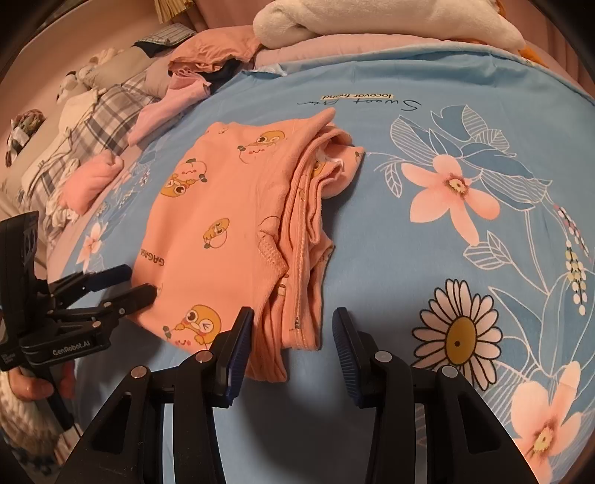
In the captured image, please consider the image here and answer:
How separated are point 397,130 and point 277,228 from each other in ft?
0.58

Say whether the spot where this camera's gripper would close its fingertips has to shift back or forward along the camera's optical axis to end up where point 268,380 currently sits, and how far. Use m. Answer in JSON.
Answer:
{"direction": "back", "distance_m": 0.024}

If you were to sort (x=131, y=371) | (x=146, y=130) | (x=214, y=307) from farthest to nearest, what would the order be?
(x=146, y=130)
(x=214, y=307)
(x=131, y=371)

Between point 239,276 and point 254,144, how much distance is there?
0.14m

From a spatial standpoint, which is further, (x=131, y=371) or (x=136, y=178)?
(x=136, y=178)

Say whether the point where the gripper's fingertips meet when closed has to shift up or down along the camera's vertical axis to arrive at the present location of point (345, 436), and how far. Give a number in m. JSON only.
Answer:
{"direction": "down", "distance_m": 0.054}

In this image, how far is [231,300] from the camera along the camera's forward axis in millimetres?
127

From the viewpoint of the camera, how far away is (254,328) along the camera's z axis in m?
0.11

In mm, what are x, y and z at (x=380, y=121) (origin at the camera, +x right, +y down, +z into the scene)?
(91, -148, 209)

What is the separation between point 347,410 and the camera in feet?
0.31

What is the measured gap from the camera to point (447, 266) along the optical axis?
0.382 feet

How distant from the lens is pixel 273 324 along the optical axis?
0.11 m

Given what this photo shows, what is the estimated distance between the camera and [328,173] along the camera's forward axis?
0.13 m

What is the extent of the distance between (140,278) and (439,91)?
1.386 feet

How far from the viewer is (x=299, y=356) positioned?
0.12 m

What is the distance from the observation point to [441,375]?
6.3cm

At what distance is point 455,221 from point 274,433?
17.2 cm

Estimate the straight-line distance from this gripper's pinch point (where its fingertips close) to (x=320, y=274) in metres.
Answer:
0.03

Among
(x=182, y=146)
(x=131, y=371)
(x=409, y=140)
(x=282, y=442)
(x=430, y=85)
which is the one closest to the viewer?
(x=131, y=371)

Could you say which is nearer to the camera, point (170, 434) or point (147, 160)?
point (170, 434)

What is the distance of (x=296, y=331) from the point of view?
0.358 feet

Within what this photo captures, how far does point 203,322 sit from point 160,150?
0.44 m

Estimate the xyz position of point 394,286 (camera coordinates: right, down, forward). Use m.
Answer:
(0.055, 0.017, 0.122)

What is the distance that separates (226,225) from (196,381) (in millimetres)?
109

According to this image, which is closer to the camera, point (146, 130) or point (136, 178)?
point (136, 178)

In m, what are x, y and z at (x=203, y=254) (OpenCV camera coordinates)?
(-0.065, -0.001, 0.149)

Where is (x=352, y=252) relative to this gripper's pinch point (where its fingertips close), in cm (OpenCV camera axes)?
(3.3, -3.9, 1.2)
